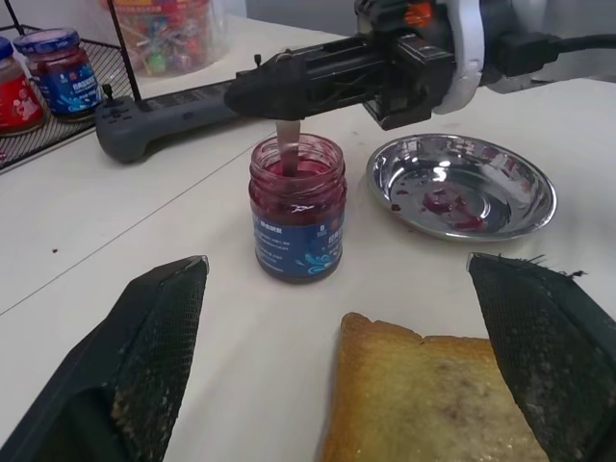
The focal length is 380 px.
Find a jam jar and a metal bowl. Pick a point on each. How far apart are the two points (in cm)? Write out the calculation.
Jam jar: at (298, 211), depth ≈ 20.8 cm
Metal bowl: at (460, 188), depth ≈ 32.1 cm
Gap across the image ≈ 13.5 cm
Depth gap = 32.1 - 20.8 = 11.3 cm
Distance = sqrt(gap across the image^2 + depth gap^2) = sqrt(13.5^2 + 11.3^2) = 17.6 cm
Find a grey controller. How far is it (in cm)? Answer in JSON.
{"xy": [129, 124], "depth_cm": 34.6}
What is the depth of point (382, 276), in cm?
25.2
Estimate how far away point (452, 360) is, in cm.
18.4
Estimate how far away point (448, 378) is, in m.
0.177
